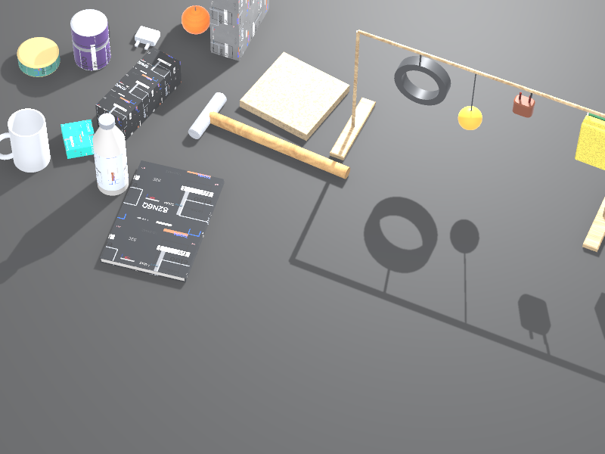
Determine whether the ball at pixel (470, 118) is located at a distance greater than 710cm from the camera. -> No.
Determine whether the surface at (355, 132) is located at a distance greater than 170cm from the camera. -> Yes.
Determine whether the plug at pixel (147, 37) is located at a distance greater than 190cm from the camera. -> Yes.
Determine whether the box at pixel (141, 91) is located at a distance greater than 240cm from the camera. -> Yes.
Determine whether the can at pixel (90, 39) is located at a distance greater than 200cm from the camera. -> Yes.
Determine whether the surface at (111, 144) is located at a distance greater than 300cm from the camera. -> Yes.
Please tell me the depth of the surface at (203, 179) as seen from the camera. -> 380cm.
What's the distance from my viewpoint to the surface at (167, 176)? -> 380cm.
